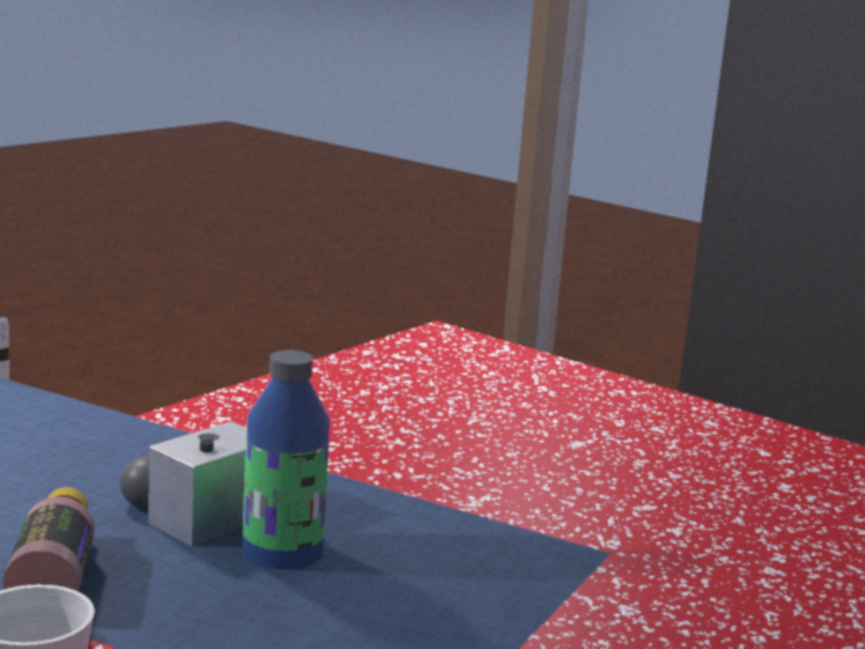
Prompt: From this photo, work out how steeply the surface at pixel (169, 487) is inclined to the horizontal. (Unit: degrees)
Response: 90

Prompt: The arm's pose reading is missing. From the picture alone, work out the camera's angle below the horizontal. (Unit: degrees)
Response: 17

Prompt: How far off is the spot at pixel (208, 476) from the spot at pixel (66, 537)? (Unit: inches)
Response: 5

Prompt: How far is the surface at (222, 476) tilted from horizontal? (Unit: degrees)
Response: 90

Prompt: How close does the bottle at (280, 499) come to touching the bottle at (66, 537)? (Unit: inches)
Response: 4

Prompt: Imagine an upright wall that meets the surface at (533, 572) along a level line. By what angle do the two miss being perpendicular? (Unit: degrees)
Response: 0

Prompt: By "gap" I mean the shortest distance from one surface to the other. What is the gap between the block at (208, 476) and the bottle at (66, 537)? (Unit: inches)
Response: 2

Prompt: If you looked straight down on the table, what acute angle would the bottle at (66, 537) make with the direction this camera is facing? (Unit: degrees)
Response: 7

